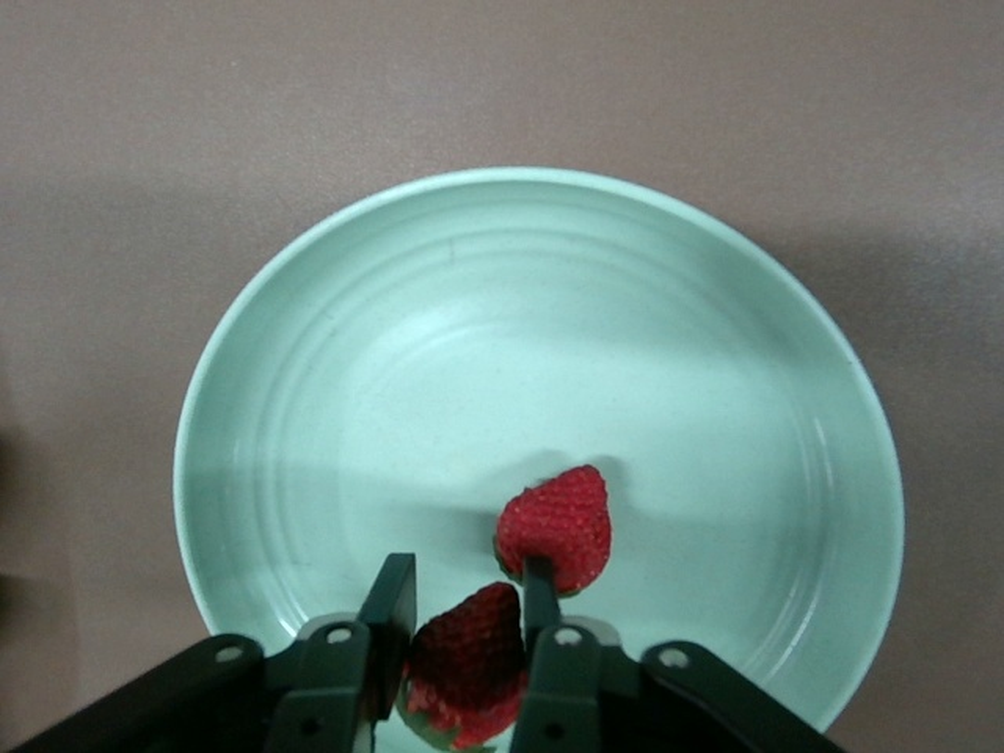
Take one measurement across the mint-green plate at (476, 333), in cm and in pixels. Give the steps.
Actual span ≈ 18.7 cm
Edge pixels: (193, 380), (897, 477)
Span in the image = √((897 - 193)² + (477 - 380)²) = 711 px
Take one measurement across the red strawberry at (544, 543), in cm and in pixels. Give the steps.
Actual span ≈ 3.3 cm
Edge pixels: (500, 564), (607, 515)
Span in the image = √((607 - 500)² + (564 - 515)²) = 118 px
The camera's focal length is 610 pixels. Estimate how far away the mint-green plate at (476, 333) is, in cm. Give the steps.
Distance from the camera = focal length × actual span / span in the image = 610 × 18.7 / 711 = 16.0 cm
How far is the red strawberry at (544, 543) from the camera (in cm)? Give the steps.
Distance from the camera = focal length × actual span / span in the image = 610 × 3.3 / 118 = 17.1 cm
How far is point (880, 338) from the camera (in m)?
0.167
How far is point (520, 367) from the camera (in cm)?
17.7
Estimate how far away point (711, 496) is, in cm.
17.7
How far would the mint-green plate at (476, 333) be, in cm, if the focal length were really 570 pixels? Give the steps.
Distance from the camera = focal length × actual span / span in the image = 570 × 18.7 / 711 = 15.0 cm
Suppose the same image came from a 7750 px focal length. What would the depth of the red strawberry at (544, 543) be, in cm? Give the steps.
Distance from the camera = focal length × actual span / span in the image = 7750 × 3.3 / 118 = 216.7 cm
